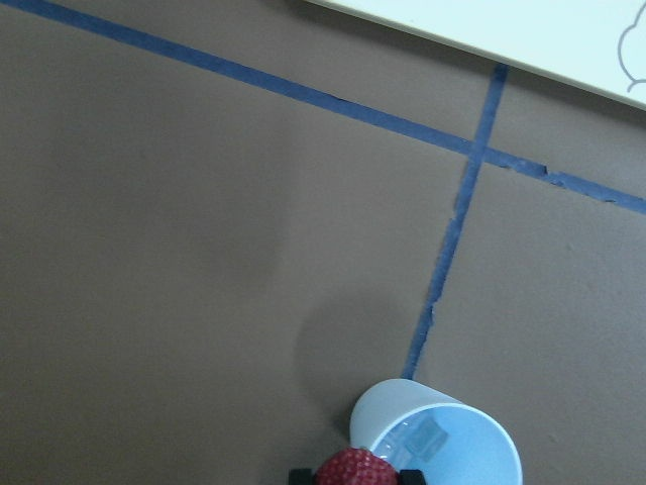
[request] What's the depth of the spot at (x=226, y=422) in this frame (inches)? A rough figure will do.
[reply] Estimated at 11 inches.
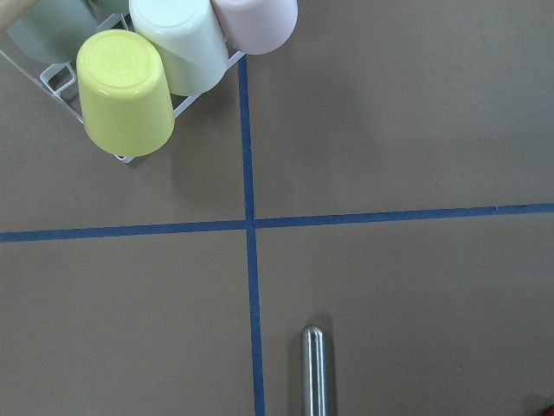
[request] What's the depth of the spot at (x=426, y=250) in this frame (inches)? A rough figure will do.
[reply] Estimated at 17 inches.
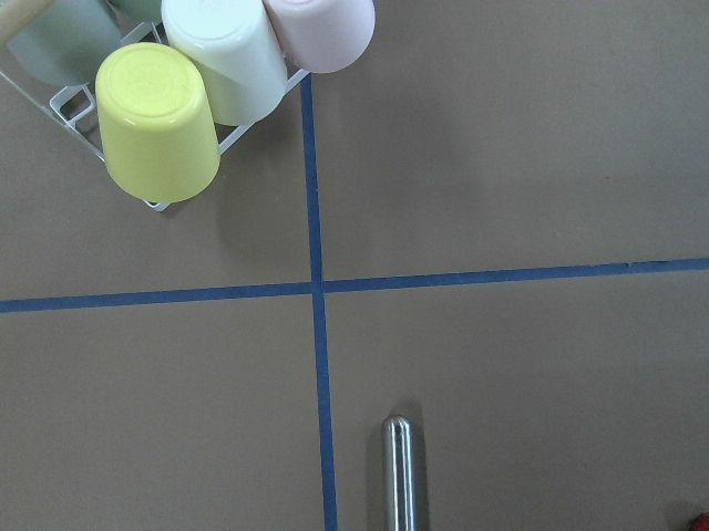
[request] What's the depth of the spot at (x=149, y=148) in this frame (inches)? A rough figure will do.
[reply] Estimated at 12 inches.
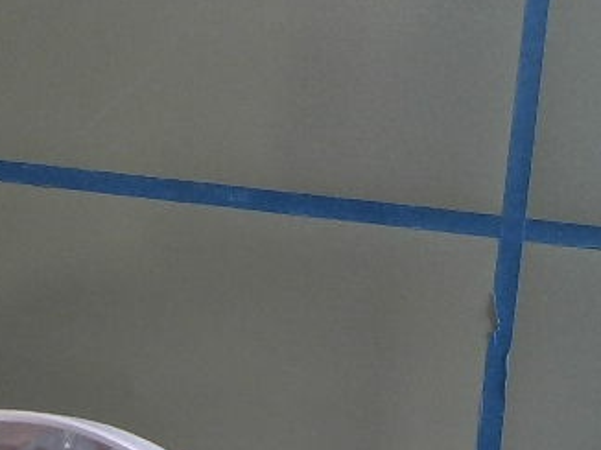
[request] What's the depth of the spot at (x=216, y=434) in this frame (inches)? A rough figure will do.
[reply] Estimated at 15 inches.
